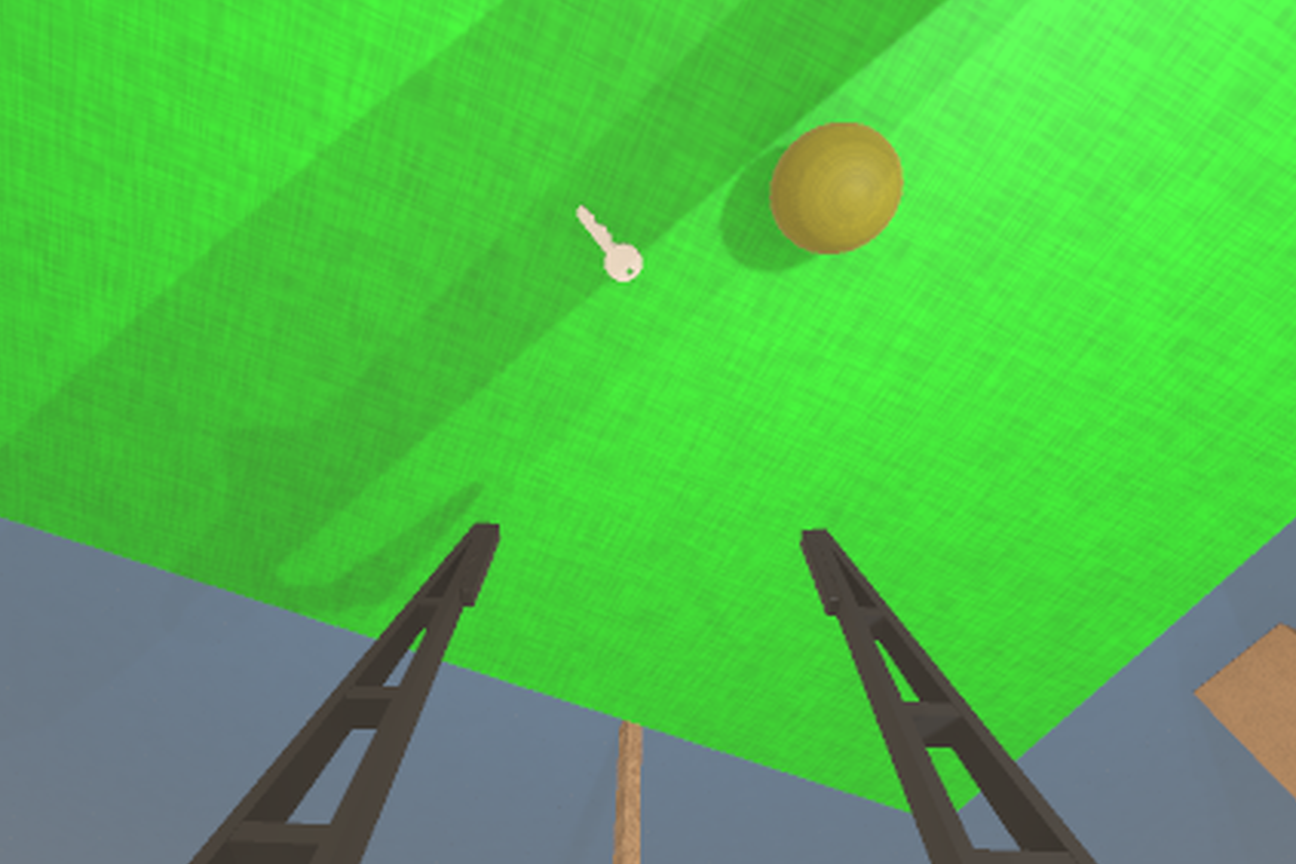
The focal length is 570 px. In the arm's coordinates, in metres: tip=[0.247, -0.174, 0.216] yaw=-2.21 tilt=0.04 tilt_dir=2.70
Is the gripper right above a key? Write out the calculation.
Key: pixel (617, 255)
Going straight down, the gripper lands at: (648, 293)
Gap right in the image ≈ -0.018 m
Gap up in the image ≈ 0.023 m
Image right, in the arm's axes = (cos(yaw), sin(yaw)) = (cos(-2.21), sin(-2.21)) = (-0.597, -0.803)
Image up, in the arm's axes = (-sin(yaw), cos(yaw)) = (0.803, -0.597)
Move = gap right * image right + gap up * image up = -0.018 * (-0.597, -0.803) + 0.023 * (0.803, -0.597) = (0.029, 0.001) m
New position = tip + move = (0.247, -0.174) + (0.029, 0.001) = (0.276, -0.173) m
Distance to move = sqrt(0.029^2 + 0.001^2) = 0.029 m
Lined up (within 0.02 m)? 0.029 >= 0.02, so no
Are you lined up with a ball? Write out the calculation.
Ball: pixel (834, 188)
Going straight down, the gripper lands at: (648, 293)
Gap right in the image ≈ 0.082 m
Gap up in the image ≈ 0.064 m
Image right, in the arm's axes = (cos(yaw), sin(yaw)) = (cos(-2.21), sin(-2.21)) = (-0.597, -0.803)
Image up, in the arm's axes = (-sin(yaw), cos(yaw)) = (0.803, -0.597)
Move = gap right * image right + gap up * image up = 0.082 * (-0.597, -0.803) + 0.064 * (0.803, -0.597) = (0.002, -0.104) m
New position = tip + move = (0.247, -0.174) + (0.002, -0.104) = (0.249, -0.278) m
Distance to move = sqrt(0.002^2 + (-0.104)^2) = 0.104 m
Lined up (within 0.02 m)? 0.104 >= 0.02, so no
